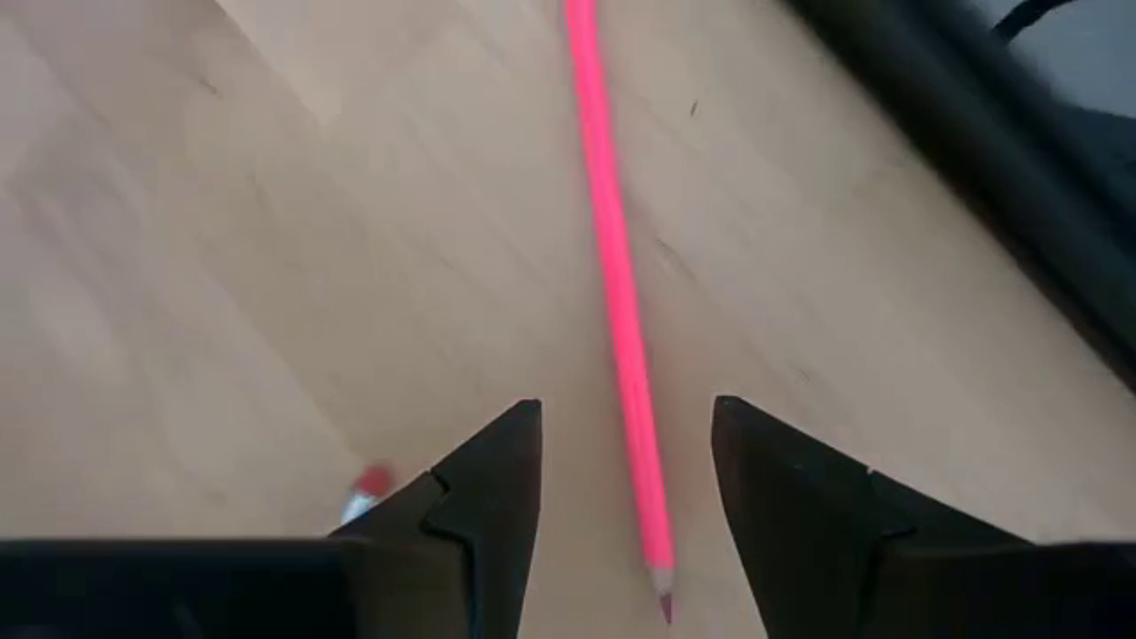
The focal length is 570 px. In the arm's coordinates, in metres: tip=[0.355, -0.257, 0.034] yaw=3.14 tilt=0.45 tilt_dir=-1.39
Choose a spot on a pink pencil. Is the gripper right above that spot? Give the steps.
Pink pencil: at (613, 293)
Going straight down, the gripper lands at: (624, 407)
Offset right in the picture: about -0.003 m
Offset up in the picture: about 0.029 m
Picture right, in the arm's axes = (cos(yaw), sin(yaw)) = (cos(3.14), sin(3.14)) = (-1.000, 0.002)
Picture up, in the arm's axes = (-sin(yaw), cos(yaw)) = (-0.002, -1.000)
Move = offset right * picture right + offset up * picture up = -0.003 * (-1.000, 0.002) + 0.029 * (-0.002, -1.000) = (0.003, -0.029) m
New position = tip + move = (0.355, -0.257) + (0.003, -0.029) = (0.358, -0.286) m
Distance to move = sqrt(0.003^2 + (-0.029)^2) = 0.029 m
Lined up (within 0.02 m)? 0.029 >= 0.02, so no
